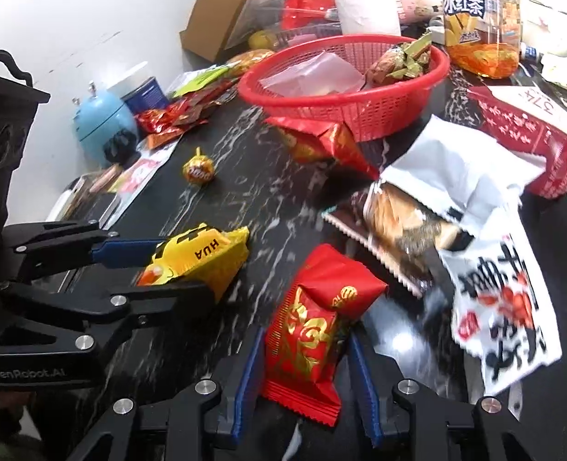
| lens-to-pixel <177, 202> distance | 9 inches. |
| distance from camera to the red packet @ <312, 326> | 4 inches. |
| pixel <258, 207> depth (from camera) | 8 inches. |
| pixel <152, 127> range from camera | 13 inches. |
